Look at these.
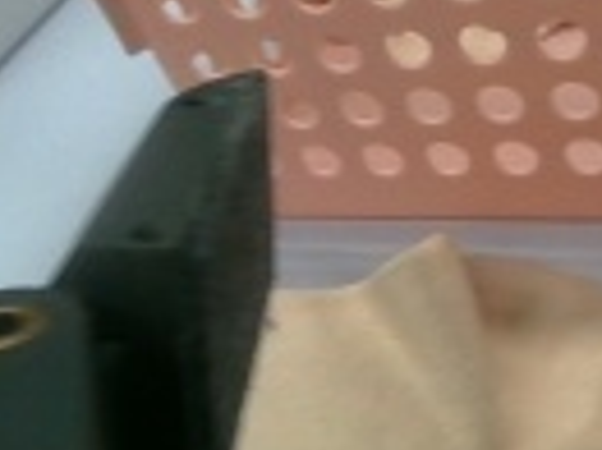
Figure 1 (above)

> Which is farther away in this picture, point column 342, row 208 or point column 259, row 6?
point column 342, row 208
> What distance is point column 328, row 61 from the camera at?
0.197 m
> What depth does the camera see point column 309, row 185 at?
0.231 m
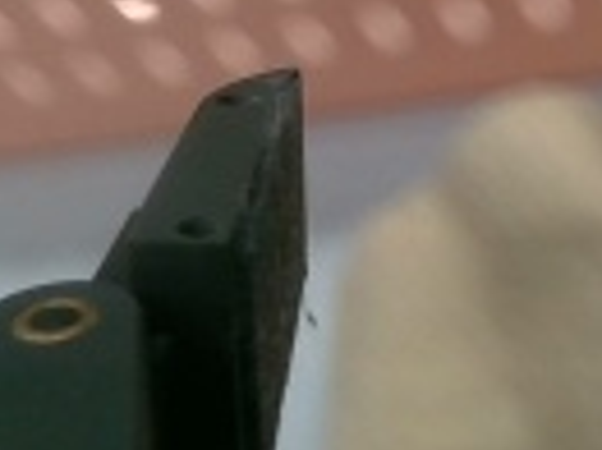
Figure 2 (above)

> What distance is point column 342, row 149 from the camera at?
0.198 m
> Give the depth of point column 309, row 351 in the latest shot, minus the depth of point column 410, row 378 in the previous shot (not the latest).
-0.034 m
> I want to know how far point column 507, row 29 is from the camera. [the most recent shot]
0.179 m
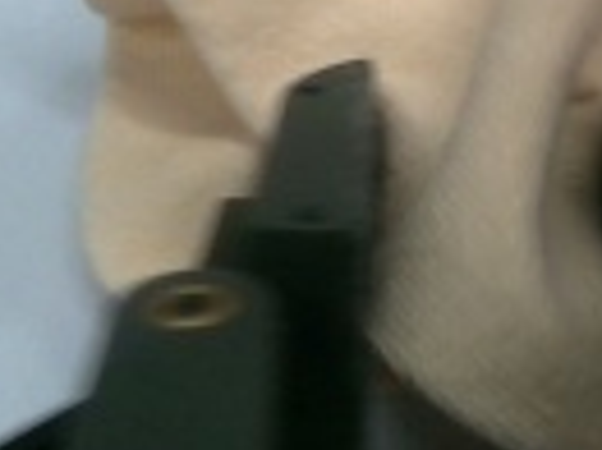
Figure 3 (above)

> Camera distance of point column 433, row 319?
0.079 m
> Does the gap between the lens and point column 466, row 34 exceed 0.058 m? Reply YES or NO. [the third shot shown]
YES
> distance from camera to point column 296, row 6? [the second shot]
0.181 m
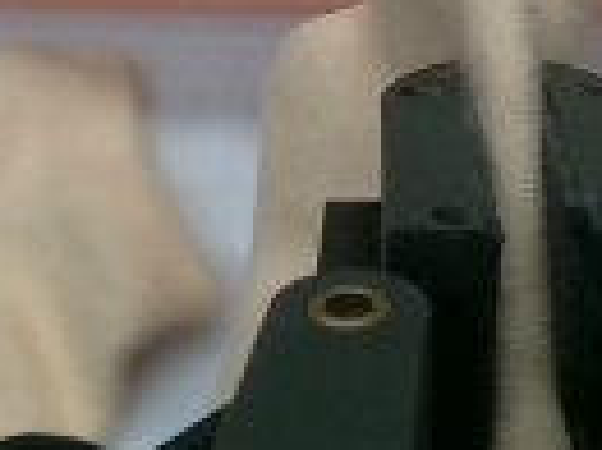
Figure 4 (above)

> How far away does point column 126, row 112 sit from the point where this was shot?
0.199 m
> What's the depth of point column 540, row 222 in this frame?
0.090 m
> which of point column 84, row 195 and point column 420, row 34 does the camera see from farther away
point column 84, row 195
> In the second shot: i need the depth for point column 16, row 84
0.208 m
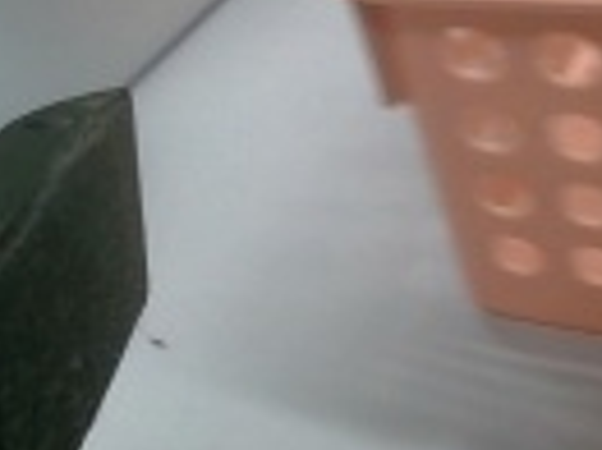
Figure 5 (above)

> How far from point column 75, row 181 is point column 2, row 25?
0.184 m
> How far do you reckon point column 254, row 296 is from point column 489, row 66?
0.092 m
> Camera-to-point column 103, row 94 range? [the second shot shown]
0.206 m
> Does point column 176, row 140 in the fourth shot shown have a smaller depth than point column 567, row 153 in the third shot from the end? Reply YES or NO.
NO
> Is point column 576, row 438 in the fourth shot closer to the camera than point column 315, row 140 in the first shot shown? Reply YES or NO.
YES
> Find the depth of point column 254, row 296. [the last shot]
0.221 m
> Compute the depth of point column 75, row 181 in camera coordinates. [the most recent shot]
0.087 m
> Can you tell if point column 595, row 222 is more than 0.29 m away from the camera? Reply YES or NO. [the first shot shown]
NO
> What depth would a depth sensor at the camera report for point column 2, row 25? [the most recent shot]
0.256 m
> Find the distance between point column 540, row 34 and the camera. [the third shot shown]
0.086 m
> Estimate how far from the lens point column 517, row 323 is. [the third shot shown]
0.078 m
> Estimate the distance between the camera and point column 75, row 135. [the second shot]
0.218 m
